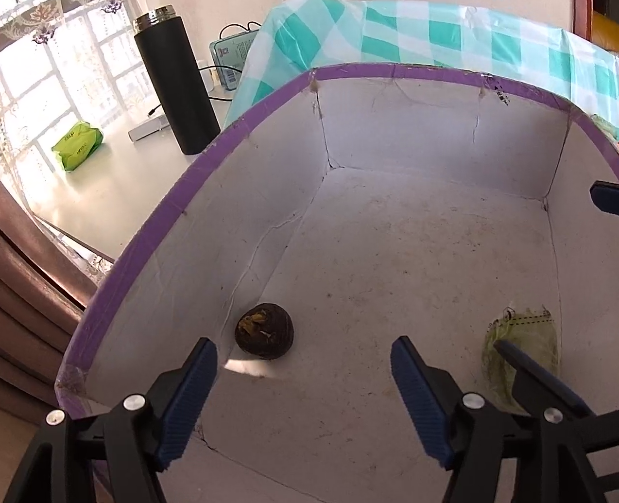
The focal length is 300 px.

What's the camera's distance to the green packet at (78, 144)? I'd say 20.7 inches.
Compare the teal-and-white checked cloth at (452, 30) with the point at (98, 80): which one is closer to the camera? The teal-and-white checked cloth at (452, 30) is nearer.
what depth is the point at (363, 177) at I'd say 11.8 inches.
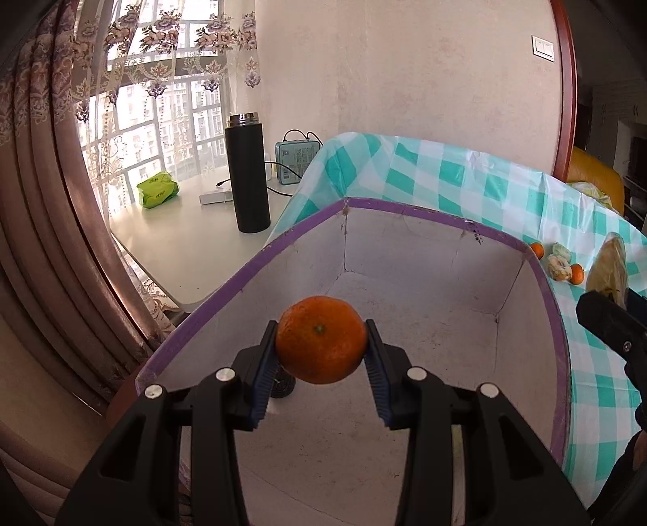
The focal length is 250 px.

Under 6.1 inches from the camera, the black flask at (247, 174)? No
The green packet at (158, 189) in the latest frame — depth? I'd say 24.2 inches.
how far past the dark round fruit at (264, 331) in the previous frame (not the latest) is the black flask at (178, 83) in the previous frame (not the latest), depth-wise Close to 4.7 inches.
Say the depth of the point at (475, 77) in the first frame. Somewhere near 7.7 inches.
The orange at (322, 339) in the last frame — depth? Roughly 3.7 inches.
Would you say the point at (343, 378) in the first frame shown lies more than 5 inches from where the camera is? Yes
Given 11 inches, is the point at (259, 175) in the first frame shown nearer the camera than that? Yes
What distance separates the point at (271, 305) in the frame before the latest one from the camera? It's 8.0 inches away.
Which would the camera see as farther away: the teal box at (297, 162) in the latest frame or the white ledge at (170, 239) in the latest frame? The teal box is further away.
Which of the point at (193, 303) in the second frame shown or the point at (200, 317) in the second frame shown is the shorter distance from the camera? The nearer one is the point at (200, 317) in the second frame shown.
